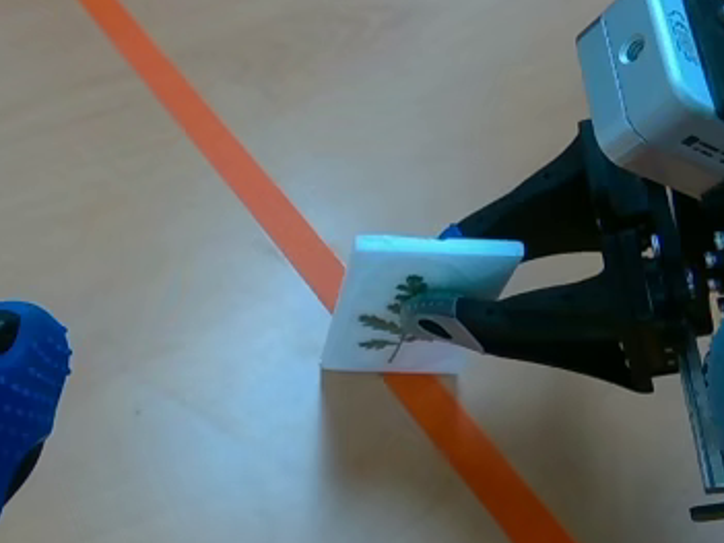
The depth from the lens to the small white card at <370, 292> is 0.281 metres.
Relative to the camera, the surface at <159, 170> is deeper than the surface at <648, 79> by 0.188 metres.
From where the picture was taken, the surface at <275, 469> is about 0.298 metres away.
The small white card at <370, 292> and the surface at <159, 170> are 0.149 metres apart.
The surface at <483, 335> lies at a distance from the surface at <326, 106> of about 0.191 metres.
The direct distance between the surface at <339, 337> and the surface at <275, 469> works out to 0.055 metres.
